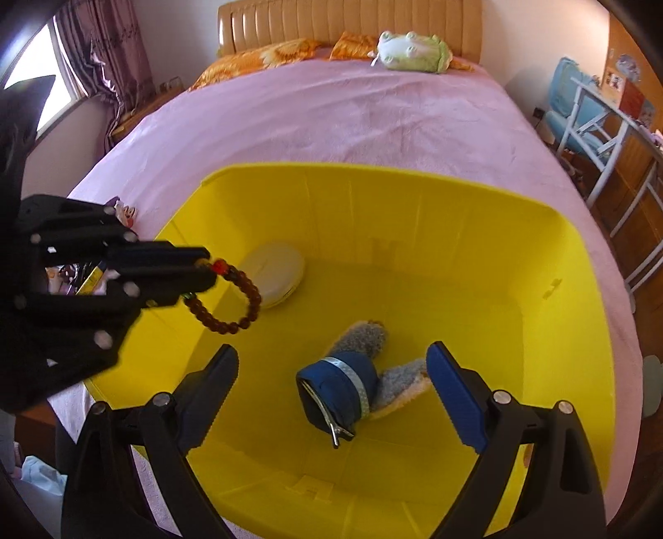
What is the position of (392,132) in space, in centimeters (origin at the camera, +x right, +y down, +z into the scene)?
(11.4, -28.2, 43.2)

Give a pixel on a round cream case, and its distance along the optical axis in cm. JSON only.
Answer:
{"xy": [273, 273], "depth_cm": 24.8}

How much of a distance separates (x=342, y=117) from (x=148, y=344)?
1.778 ft

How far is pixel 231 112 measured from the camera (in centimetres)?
58.5

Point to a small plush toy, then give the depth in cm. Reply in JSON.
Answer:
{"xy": [356, 381], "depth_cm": 15.4}

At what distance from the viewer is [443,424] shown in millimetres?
170

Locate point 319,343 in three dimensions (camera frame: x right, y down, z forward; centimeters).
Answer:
(-1.4, 6.0, 22.4)

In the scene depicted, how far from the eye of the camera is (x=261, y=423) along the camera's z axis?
0.19 m

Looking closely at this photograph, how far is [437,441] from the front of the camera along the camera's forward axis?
16.2 centimetres

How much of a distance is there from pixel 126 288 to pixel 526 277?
11.91 inches

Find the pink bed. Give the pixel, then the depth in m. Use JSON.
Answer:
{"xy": [331, 116], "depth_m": 0.488}

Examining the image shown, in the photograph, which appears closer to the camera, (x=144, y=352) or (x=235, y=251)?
(x=144, y=352)

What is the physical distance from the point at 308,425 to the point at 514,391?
7.40 inches

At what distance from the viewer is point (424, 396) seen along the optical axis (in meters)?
0.19

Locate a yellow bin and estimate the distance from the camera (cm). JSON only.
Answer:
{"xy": [414, 199], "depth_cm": 19.2}

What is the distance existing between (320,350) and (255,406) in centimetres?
7.9

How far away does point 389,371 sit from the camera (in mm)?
168

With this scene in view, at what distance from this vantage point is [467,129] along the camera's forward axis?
1.447 ft

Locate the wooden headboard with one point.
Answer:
[352,20]

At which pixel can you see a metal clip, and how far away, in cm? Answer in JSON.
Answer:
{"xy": [331, 422], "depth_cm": 14.5}

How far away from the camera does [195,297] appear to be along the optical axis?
0.14 metres

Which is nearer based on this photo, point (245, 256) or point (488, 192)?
point (488, 192)
